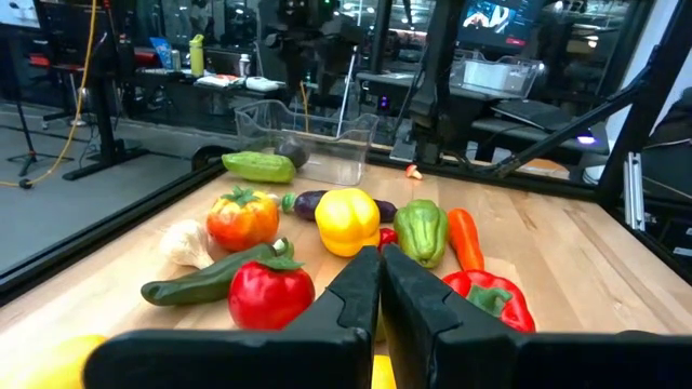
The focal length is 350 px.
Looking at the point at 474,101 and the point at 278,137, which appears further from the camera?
the point at 474,101

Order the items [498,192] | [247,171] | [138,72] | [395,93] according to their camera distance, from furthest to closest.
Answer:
1. [138,72]
2. [395,93]
3. [498,192]
4. [247,171]

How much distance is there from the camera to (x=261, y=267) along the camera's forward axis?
11.53 inches

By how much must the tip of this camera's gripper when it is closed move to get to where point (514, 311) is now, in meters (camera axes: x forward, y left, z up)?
(0.149, -0.112, -0.065)

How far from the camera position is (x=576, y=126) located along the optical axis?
0.66 metres

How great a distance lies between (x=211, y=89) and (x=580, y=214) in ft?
6.20

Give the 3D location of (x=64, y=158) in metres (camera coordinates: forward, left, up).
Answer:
(2.807, 2.312, 0.325)

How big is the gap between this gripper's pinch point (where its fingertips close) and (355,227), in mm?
292

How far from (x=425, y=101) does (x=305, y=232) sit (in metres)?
0.39

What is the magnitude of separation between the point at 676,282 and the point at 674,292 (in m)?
0.03

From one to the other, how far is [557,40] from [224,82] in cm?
334.8

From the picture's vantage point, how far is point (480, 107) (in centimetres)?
109.1

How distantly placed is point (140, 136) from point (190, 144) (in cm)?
55.6

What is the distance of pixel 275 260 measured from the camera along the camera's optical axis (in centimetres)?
30.3

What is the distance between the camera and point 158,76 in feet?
6.68

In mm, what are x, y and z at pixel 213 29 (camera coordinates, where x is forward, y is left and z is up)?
(3263, 1276, 1584)

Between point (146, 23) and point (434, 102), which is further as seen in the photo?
point (146, 23)

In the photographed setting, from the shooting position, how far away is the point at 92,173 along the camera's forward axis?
2.61 meters

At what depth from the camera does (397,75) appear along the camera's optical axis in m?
1.26

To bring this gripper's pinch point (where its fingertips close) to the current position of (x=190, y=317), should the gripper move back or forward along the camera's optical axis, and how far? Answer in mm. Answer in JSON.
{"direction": "forward", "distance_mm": 205}

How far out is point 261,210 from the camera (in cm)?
40.1

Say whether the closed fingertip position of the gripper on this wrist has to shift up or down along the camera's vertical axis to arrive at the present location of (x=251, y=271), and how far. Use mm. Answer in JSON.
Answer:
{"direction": "down", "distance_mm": 42}

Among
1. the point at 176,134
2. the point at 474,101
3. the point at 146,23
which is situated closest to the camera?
the point at 474,101

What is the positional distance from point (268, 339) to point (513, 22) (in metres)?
1.65

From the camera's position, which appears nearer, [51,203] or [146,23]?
[51,203]

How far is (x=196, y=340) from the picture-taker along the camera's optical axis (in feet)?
0.12

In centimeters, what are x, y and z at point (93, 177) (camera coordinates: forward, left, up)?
(254.6, 188.0, 15.1)
